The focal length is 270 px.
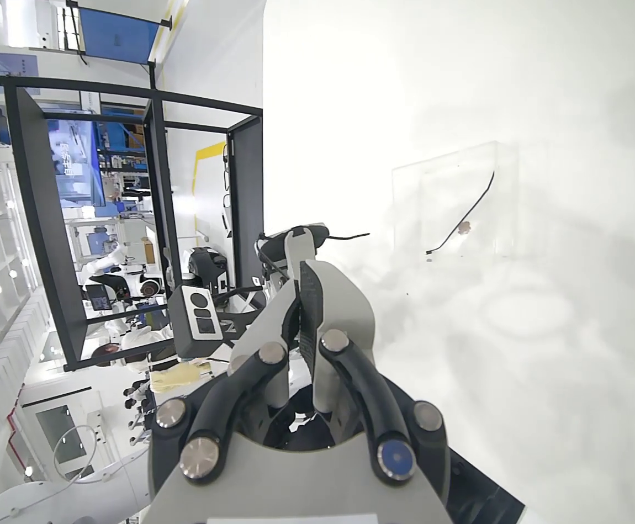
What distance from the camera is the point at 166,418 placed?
0.065 meters

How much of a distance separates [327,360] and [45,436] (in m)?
5.471

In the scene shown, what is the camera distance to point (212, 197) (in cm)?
286.7

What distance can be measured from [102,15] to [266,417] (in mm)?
4993

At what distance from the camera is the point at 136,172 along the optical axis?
3.717 m

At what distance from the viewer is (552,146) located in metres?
0.193

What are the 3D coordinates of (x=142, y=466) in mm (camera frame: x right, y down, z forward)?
(-280, 329, 396)

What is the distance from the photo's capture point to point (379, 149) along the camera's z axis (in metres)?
0.321

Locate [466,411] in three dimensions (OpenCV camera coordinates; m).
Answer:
(0.156, 0.159, 0.282)

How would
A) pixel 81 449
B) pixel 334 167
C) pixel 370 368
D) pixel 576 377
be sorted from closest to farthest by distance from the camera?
pixel 370 368
pixel 576 377
pixel 334 167
pixel 81 449

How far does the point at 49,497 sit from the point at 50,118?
1051 mm

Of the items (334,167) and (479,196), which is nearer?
(479,196)

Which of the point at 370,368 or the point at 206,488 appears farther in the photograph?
the point at 370,368

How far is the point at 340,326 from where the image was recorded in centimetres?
9.0

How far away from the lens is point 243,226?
3.973 ft

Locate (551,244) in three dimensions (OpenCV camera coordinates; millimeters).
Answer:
(181, -13, 205)

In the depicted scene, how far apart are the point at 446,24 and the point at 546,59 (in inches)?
4.04

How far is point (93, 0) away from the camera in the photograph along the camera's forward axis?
263.4cm

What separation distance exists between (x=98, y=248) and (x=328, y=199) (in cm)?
458.0

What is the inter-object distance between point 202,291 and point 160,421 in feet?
0.679

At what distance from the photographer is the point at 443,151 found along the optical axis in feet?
0.854

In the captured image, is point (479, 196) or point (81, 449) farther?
point (81, 449)

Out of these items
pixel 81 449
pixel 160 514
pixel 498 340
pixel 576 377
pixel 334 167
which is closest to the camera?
pixel 160 514
